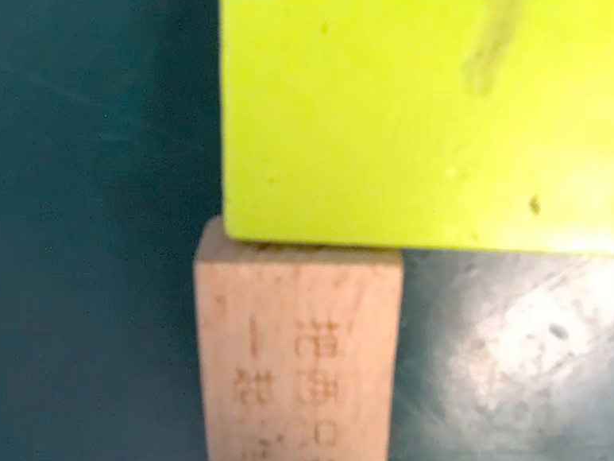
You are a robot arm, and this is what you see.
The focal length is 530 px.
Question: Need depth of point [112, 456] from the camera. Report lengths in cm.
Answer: Estimated at 9.5 cm.

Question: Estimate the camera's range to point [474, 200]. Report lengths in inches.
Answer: It's about 2.4 in away.

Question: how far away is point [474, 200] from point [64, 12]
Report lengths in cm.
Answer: My estimate is 5.6 cm.

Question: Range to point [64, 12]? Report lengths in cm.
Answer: I'd say 6.7 cm.

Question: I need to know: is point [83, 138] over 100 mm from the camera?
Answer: no

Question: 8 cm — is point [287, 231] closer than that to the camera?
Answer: yes

